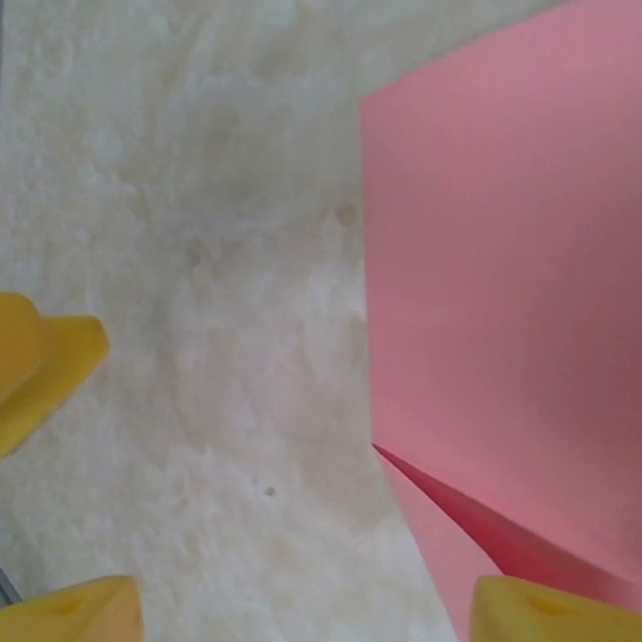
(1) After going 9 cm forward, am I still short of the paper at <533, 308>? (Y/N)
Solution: N.
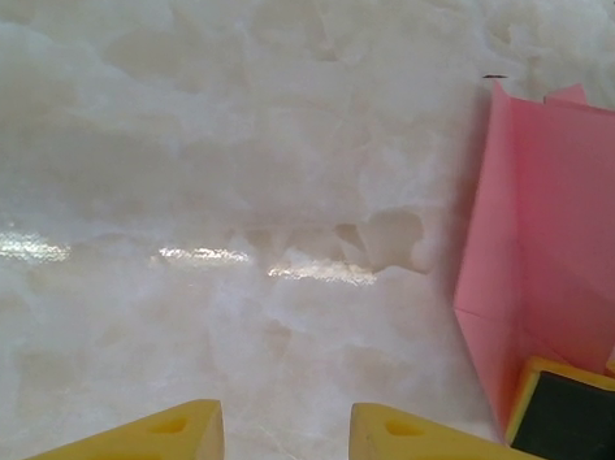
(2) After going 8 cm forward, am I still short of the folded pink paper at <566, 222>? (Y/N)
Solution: Y.
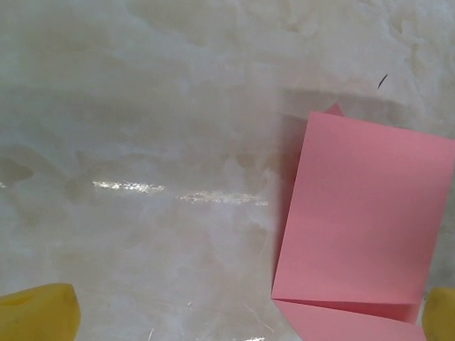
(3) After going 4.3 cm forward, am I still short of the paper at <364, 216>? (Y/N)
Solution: Y.
